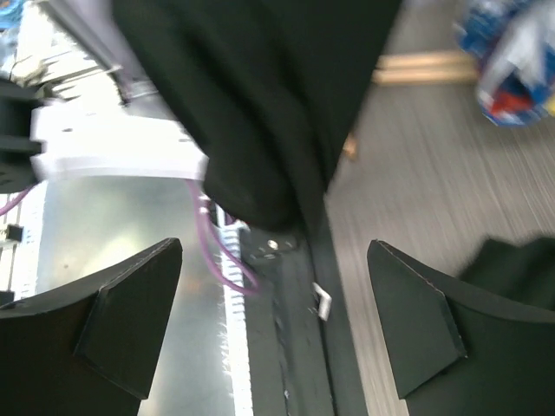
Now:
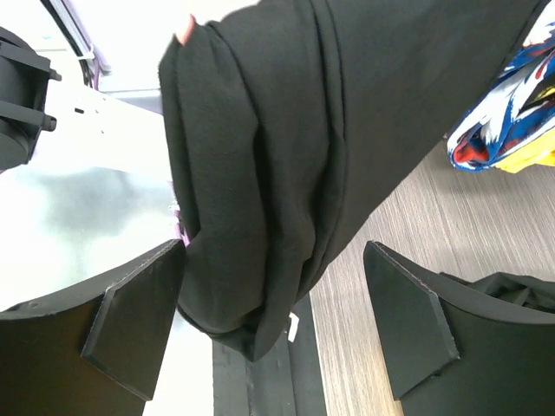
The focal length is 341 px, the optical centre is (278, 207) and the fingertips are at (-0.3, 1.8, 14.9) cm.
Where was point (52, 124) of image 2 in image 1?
[39, 147]
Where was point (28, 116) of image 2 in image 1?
[18, 144]
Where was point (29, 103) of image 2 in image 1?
[25, 131]
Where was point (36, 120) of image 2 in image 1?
[25, 147]
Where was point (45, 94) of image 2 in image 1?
[30, 122]
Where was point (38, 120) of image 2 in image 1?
[26, 146]
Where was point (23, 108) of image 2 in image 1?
[15, 138]
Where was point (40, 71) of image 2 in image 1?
[27, 101]
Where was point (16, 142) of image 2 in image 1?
[20, 167]
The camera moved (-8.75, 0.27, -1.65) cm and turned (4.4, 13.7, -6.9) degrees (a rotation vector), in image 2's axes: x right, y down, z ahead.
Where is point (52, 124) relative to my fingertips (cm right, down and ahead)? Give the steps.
Same point in image 1: (39, 147)
Lens distortion: small
With the camera's turn undone = (39, 147) rotated by (-4.4, -13.7, 6.9) degrees = (-94, 123)
Disparity in x = -94 - 52 = -146 px
Pixels from centre = -94 - 278 = -372 px
Depth = (focal length · move right - pixels from centre · move ahead) / disparity = (341 · (-8.75) - (-372) · (-1.65)) / (-146) = (-2983.75 - 613.8) / (-146) = -3597.55 / (-146) = 24.6 cm
Right of the camera ≈ -16.6 cm
Down from the camera ≈ -6.1 cm
From the fingertips = (right, down, depth) - fingertips = (-16.6, -6.1, 24.6) - (-0.3, 1.8, 14.9) = (-16.3, -7.9, 9.7) cm
Would closing now pinch that exact spot? no
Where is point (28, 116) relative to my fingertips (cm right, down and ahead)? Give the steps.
Same point in image 1: (18, 144)
Lens distortion: small
With the camera's turn undone = (18, 144) rotated by (-4.4, -13.7, 6.9) degrees = (-125, 115)
Disparity in x = -125 - 28 = -153 px
Pixels from centre = -125 - 278 = -403 px
Depth = (focal length · move right - pixels from centre · move ahead) / disparity = (341 · (-8.75) - (-403) · (-1.65)) / (-153) = (-2983.75 - 664.95) / (-153) = -3648.7 / (-153) = 23.8 cm
Right of the camera ≈ -17.8 cm
Down from the camera ≈ -6.5 cm
From the fingertips = (right, down, depth) - fingertips = (-17.8, -6.5, 23.8) - (-0.3, 1.8, 14.9) = (-17.5, -8.3, 8.9) cm
Would closing now pinch that exact spot? no
